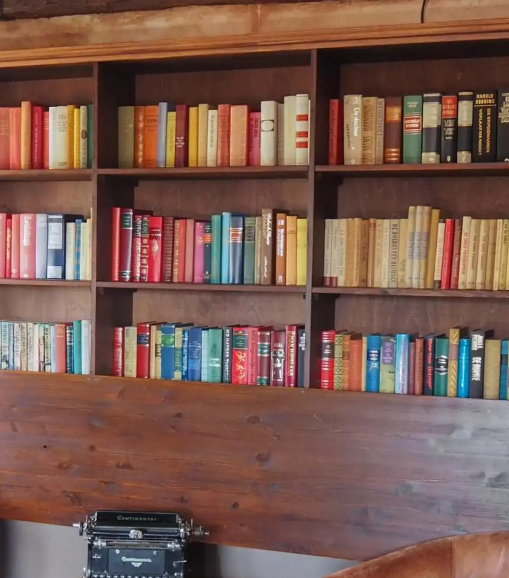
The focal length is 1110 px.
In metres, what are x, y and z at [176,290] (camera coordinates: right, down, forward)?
(-0.27, 0.01, 3.86)

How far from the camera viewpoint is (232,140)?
3771mm

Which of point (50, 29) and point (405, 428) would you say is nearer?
point (405, 428)

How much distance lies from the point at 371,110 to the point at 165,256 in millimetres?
836

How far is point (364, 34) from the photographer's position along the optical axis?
11.5 ft

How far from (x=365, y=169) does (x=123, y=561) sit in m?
1.42

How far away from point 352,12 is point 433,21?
0.27 metres

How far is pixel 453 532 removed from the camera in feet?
11.2

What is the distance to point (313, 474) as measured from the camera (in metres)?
3.55

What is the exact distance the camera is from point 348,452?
139 inches

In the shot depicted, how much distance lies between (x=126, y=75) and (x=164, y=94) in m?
0.15

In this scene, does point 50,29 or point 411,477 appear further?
point 50,29

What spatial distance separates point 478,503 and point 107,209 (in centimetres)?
157

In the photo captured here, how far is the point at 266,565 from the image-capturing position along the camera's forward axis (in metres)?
3.87

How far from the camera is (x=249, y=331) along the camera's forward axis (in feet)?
12.2

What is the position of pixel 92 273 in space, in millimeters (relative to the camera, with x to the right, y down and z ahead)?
(-556, -53, 3801)

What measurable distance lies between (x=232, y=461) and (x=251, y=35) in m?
1.37

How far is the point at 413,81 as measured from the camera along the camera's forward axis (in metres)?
3.76

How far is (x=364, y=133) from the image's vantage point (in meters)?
3.62

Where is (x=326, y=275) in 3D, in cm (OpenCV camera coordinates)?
(23, -4, 366)
